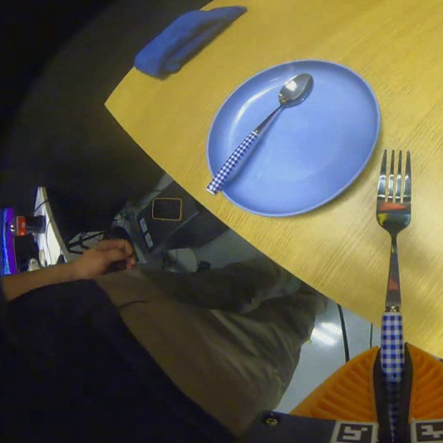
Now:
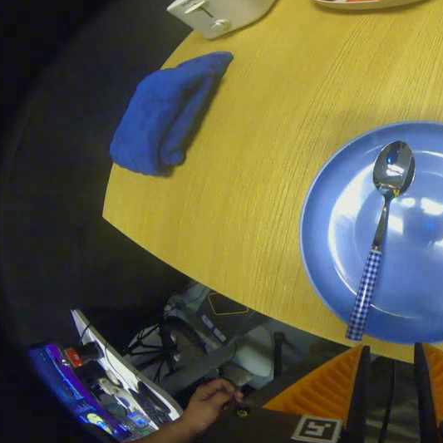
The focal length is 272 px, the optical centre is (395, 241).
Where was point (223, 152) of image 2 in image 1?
[204, 71]
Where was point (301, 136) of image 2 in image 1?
[253, 67]
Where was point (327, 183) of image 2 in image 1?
[248, 93]
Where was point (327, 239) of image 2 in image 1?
[231, 131]
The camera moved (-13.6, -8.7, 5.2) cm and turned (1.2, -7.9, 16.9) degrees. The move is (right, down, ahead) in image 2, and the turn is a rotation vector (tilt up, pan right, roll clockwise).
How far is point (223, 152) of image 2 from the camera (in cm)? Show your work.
In image 1: (204, 71)
Lens distortion: too large to triangulate
Depth ≈ 26.4 cm
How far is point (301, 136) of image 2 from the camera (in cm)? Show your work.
In image 1: (253, 67)
Lens distortion: too large to triangulate
Depth ≈ 25.4 cm
